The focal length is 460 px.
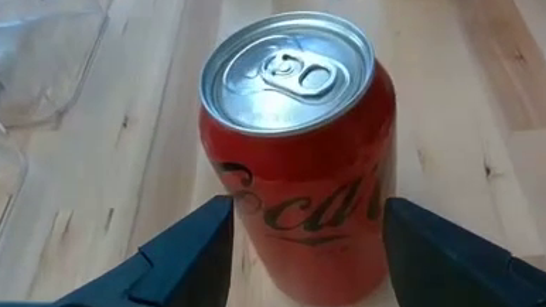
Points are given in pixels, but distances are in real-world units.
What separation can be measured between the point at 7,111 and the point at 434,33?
324mm

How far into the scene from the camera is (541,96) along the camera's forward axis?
0.871 ft

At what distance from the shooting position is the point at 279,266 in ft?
0.601

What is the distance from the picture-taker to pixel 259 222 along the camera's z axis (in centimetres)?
15.6

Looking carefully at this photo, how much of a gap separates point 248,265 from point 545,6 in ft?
0.872

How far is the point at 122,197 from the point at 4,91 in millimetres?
171

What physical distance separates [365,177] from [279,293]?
0.106 metres

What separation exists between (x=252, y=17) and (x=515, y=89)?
0.202 metres

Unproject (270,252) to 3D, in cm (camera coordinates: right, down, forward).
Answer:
(-0.1, 3.7, 17.4)

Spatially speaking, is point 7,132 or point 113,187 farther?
point 7,132

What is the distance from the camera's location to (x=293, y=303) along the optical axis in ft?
0.720

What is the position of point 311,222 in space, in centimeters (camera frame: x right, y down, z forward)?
(1.2, 2.2, 14.8)

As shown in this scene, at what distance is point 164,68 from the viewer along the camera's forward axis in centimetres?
34.9

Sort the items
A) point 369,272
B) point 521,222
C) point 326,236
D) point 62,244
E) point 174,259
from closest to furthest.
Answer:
point 174,259 < point 326,236 < point 369,272 < point 521,222 < point 62,244

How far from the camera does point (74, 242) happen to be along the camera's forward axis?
0.868 feet

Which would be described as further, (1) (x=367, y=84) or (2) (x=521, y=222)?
(2) (x=521, y=222)

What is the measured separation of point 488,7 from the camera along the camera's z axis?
1.054ft

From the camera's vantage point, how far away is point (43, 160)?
31.1 centimetres

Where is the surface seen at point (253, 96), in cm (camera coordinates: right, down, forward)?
(-0.6, -1.7, 13.6)

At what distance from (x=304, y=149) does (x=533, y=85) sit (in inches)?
8.26

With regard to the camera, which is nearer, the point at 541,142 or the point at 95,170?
the point at 541,142

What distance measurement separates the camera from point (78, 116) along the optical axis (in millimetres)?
333

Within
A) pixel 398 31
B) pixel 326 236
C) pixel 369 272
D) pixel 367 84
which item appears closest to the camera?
pixel 367 84
